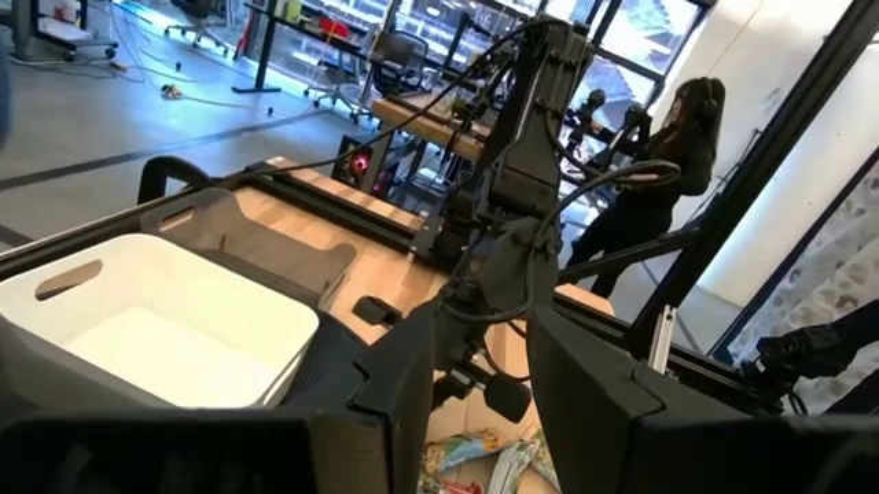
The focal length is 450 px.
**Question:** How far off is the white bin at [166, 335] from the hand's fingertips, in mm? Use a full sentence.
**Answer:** The distance from the fingertips to the white bin at [166, 335] is 412 mm.

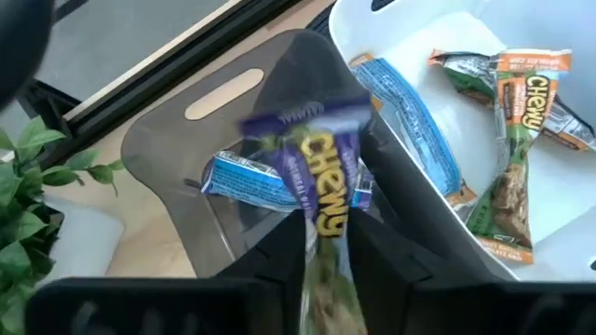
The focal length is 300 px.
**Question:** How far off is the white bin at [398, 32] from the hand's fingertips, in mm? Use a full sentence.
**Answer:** The distance from the fingertips to the white bin at [398, 32] is 179 mm.

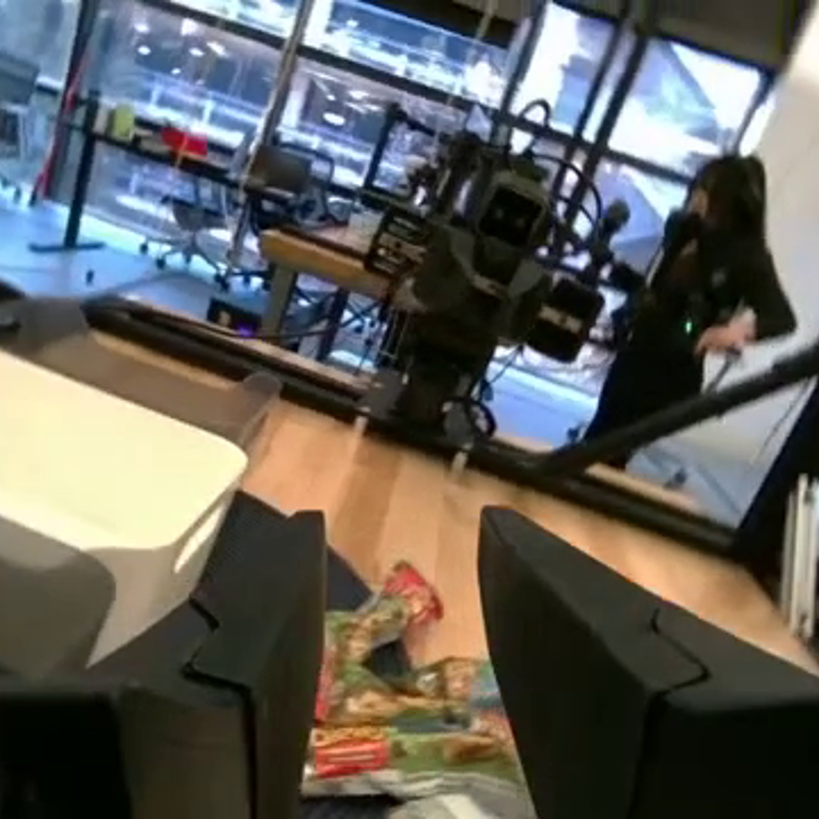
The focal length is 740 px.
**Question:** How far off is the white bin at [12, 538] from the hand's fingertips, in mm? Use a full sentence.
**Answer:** The distance from the fingertips to the white bin at [12, 538] is 214 mm.

